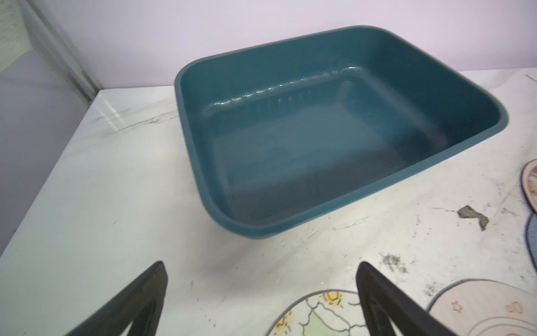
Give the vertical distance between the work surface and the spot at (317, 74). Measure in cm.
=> 1.9 centimetres
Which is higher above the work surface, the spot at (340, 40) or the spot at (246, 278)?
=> The spot at (340, 40)
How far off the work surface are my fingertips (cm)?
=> 10.0 centimetres
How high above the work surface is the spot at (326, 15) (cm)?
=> 8.3 centimetres
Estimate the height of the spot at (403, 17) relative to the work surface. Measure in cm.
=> 7.7 centimetres
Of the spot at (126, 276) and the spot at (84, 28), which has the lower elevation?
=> The spot at (126, 276)
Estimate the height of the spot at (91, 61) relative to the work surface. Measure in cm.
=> 3.3 centimetres
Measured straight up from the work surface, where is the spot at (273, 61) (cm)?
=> 5.2 centimetres
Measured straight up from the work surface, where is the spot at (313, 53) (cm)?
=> 5.1 centimetres
